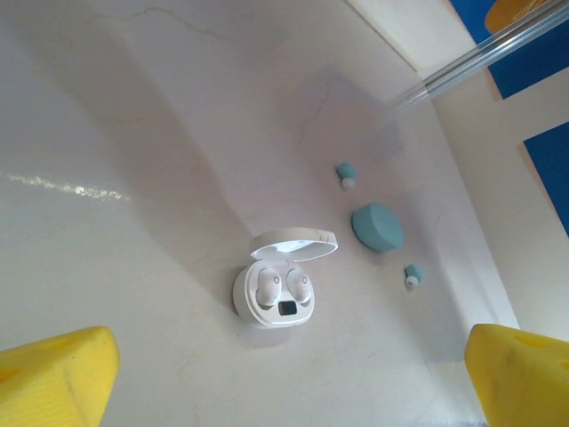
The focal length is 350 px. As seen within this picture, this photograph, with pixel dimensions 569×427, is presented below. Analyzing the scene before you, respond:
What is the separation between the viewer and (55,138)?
16.6cm

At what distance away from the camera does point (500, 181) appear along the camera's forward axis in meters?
0.76

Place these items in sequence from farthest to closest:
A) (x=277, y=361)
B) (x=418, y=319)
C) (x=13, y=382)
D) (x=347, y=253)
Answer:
(x=418, y=319) > (x=347, y=253) > (x=277, y=361) > (x=13, y=382)

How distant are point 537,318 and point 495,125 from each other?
41.9cm

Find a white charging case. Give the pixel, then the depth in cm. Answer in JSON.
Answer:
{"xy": [264, 316], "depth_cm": 19.5}

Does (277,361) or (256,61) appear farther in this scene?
(256,61)

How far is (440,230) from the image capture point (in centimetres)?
52.5

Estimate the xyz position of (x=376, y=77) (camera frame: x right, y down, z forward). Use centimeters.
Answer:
(15.2, -22.4, 57.8)

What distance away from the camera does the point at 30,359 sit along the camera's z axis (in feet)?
0.24

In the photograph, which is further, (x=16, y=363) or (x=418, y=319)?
(x=418, y=319)

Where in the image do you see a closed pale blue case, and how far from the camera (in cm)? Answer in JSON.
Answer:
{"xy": [376, 226], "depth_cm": 32.2}

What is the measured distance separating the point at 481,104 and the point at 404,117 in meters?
0.34

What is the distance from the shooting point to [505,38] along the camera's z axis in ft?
2.55

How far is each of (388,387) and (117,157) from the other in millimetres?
264

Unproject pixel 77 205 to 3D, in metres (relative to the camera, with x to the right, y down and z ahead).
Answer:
(-0.096, -0.003, 0.162)

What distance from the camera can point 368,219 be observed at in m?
0.32

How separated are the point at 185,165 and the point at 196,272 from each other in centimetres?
6.8

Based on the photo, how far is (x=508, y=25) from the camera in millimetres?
769

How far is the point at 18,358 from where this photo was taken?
73mm
